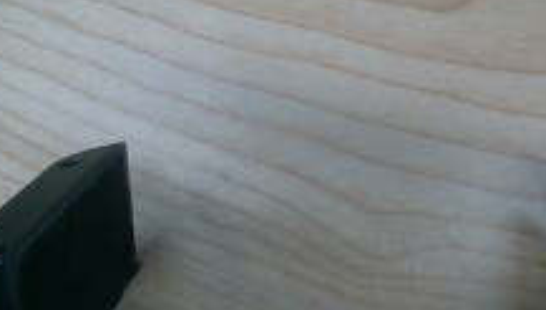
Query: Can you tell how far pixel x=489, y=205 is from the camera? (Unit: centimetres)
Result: 10.5 cm
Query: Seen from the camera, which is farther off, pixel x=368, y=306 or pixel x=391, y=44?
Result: Pixel x=391, y=44
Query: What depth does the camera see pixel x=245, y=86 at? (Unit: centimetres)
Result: 11.9 cm
